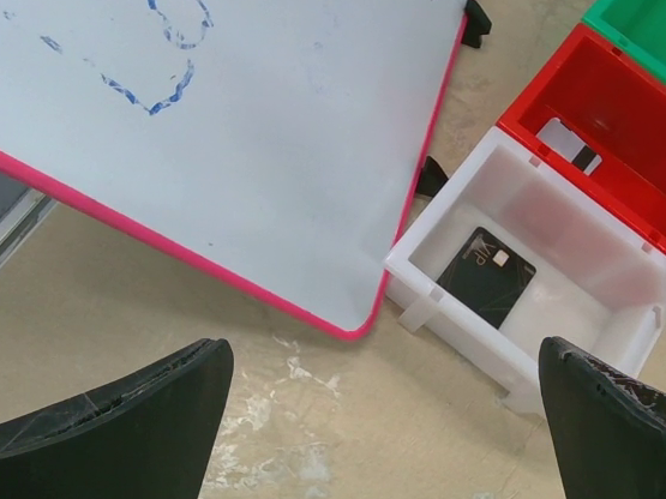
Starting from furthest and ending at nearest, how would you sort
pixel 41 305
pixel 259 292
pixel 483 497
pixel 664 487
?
pixel 41 305, pixel 483 497, pixel 259 292, pixel 664 487

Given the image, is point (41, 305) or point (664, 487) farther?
point (41, 305)

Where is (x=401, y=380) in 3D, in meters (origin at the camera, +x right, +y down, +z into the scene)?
(0.046, 0.087, 0.338)

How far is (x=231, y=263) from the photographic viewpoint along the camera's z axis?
25.3 centimetres

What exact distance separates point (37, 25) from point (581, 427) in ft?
0.704

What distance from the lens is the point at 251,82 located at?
0.260 m

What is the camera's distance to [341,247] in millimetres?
308

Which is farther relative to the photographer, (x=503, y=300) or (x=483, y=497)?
(x=503, y=300)

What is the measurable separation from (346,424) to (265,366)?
0.063 m

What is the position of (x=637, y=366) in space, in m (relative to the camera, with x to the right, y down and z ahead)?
(0.201, 0.077, 0.313)

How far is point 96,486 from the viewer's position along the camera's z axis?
3.50 inches

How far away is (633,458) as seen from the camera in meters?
0.080

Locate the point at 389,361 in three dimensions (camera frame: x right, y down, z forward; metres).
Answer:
(0.038, 0.075, 0.342)

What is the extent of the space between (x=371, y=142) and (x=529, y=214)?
0.121 meters

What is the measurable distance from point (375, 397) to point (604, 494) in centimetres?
24.8

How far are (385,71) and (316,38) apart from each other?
6.2 cm

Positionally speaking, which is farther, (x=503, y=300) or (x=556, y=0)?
(x=556, y=0)

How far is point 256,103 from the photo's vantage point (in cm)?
26.2

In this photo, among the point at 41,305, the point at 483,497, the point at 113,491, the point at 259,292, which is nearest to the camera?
the point at 113,491

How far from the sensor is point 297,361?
1.112ft

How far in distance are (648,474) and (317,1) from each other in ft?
0.928

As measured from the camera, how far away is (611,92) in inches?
14.39

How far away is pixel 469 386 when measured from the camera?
1.114 feet
